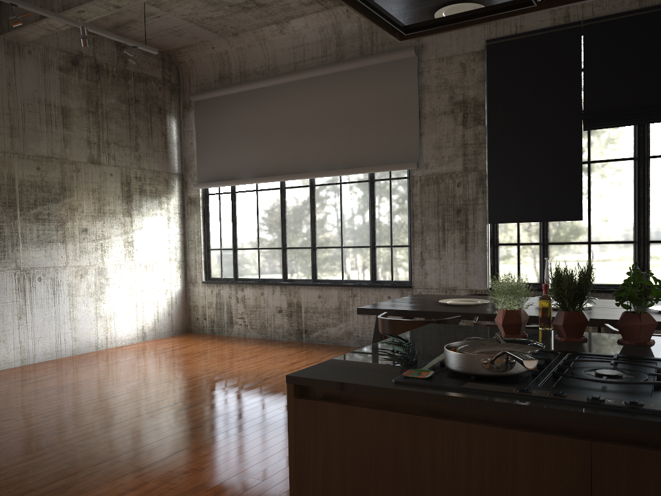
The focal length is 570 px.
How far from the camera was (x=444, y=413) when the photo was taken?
1602mm

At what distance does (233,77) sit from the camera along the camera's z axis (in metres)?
10.2

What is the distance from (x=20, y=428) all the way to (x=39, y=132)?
4889 mm

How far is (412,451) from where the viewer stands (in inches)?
63.1

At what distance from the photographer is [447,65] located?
26.8 feet

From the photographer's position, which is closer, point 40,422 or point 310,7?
point 40,422

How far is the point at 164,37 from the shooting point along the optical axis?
982 cm

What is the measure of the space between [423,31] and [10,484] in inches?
161

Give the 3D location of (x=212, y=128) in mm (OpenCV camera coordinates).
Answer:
(-2156, -2518, 10472)

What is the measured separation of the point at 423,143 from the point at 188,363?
15.3ft

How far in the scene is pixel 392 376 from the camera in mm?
1773

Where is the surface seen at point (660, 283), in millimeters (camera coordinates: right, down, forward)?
(1250, 63, 2171)

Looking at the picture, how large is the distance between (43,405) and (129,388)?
950 mm

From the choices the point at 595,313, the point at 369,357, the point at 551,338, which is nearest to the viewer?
the point at 369,357

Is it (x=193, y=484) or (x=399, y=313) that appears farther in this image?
(x=399, y=313)

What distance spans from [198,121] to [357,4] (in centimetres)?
910

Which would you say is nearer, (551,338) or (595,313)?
(551,338)

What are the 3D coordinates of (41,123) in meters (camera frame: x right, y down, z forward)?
(-4.30, -2.12, 8.51)

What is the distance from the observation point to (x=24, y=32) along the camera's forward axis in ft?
25.9

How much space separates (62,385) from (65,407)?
1095 millimetres

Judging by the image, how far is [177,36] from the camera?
9.81 m

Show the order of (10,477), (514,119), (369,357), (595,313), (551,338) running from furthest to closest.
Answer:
(514,119)
(595,313)
(10,477)
(551,338)
(369,357)

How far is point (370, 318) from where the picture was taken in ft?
29.6
